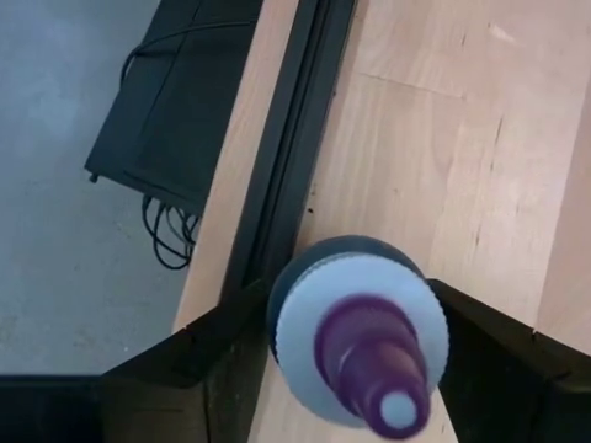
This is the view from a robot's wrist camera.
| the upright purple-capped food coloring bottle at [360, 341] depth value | 0.055 m |
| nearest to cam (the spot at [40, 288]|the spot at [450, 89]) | The spot at [450, 89] |
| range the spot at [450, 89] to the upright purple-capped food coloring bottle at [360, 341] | 0.138 m |
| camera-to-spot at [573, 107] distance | 0.158 m |
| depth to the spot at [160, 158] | 0.567 m |
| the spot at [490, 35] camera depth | 0.162 m |
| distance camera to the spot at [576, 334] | 0.150 m |
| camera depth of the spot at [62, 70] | 1.087 m |
